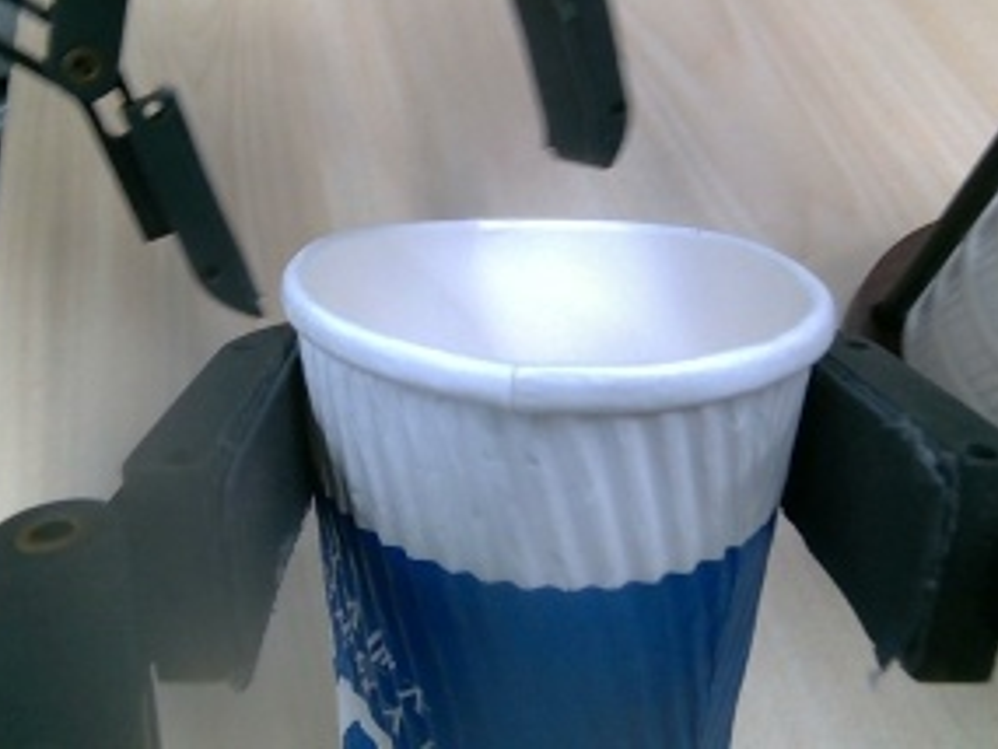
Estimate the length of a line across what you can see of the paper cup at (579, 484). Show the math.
Actual size ~ 4.8 cm
Opposite edges: (327, 484), (782, 484)
Size in pixels = 782 - 327 = 455 px
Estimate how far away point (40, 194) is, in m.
0.254
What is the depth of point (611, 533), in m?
0.070
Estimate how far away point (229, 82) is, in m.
0.276
